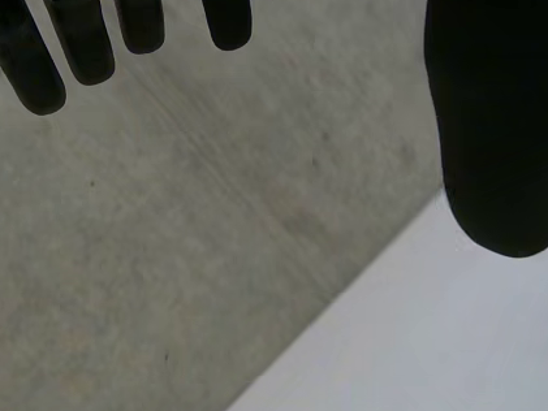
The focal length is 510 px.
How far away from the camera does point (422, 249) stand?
24.69 inches

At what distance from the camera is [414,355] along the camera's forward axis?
46.3 centimetres

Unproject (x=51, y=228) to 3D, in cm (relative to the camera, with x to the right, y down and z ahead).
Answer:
(-26.2, 2.7, 58.2)

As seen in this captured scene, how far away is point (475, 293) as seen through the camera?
475mm

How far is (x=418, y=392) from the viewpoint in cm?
42.0

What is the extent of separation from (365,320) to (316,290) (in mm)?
115

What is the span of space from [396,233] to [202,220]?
27.0 centimetres

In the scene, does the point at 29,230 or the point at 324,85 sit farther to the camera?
the point at 324,85

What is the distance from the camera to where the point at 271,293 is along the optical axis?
662mm

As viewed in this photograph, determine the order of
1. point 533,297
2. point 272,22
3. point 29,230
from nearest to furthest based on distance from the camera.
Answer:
point 533,297
point 29,230
point 272,22

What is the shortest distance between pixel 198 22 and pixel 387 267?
39.2cm

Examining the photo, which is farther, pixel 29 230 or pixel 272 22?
pixel 272 22

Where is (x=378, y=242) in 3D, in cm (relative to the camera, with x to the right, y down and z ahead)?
(14.0, 5.0, 71.1)

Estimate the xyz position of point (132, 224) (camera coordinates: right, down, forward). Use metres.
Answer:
(-0.173, 0.023, 0.611)

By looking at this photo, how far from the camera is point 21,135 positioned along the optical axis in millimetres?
575

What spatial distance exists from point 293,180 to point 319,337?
0.201 m

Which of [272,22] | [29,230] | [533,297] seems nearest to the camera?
[533,297]

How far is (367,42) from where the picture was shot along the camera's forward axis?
2.361ft

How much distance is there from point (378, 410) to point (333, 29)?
1.614 ft

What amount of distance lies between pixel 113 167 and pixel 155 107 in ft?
0.299

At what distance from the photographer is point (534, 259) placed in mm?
457

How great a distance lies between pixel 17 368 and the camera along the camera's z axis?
0.565 metres

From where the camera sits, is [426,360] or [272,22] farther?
[272,22]
